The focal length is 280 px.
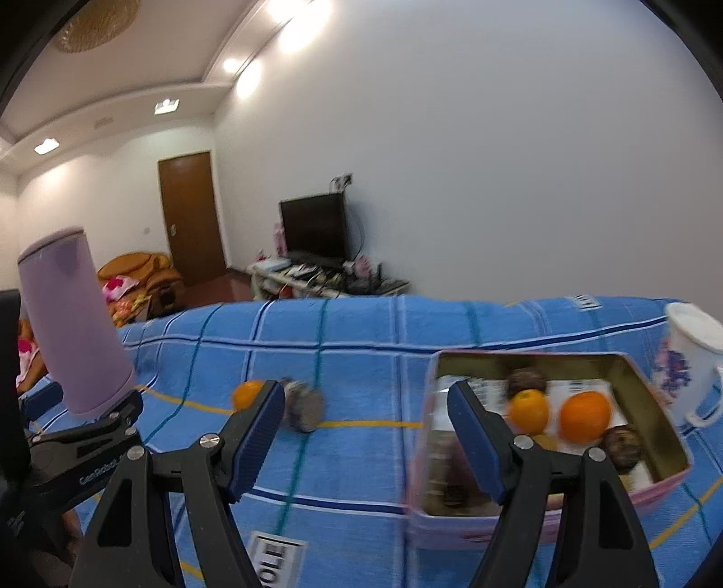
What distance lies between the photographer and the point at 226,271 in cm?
406.0

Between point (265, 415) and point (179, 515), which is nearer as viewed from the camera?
point (265, 415)

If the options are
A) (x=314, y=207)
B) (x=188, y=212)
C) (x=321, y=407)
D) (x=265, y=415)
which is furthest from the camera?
(x=188, y=212)

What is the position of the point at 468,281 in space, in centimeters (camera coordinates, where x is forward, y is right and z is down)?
(129.7, 51.3, -15.1)

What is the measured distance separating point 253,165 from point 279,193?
2.291 feet

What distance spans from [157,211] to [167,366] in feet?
13.857

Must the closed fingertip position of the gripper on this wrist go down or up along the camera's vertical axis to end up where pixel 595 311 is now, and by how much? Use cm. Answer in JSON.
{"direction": "up", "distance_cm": 3.6}

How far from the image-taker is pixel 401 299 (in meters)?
0.294

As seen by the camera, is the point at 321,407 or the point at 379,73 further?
the point at 379,73

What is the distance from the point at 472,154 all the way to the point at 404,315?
1135mm

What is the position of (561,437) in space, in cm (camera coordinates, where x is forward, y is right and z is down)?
(15.8, 15.2, 9.7)

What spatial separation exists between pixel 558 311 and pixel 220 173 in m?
4.451

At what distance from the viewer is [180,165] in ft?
10.097

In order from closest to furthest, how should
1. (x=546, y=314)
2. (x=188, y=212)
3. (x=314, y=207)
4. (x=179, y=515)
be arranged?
(x=179, y=515) → (x=546, y=314) → (x=314, y=207) → (x=188, y=212)

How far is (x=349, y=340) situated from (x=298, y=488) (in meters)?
0.151

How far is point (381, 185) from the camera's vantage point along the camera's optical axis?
4.840ft

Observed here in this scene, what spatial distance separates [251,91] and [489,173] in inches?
109.14

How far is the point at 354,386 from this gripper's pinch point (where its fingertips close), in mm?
127

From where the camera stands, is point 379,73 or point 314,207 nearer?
point 379,73

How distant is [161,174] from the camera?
9.561 feet

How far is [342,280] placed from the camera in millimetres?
1558

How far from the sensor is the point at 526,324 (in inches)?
9.80

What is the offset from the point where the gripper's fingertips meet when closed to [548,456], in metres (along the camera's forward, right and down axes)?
(-0.068, 0.054, 0.007)

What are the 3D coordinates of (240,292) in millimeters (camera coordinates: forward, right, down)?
(3179, -1532, -233)

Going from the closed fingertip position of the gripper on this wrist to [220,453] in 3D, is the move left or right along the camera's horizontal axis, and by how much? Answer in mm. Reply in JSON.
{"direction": "left", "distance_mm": 45}

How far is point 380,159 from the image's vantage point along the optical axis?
55.63 inches

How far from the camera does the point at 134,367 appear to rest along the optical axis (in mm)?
301
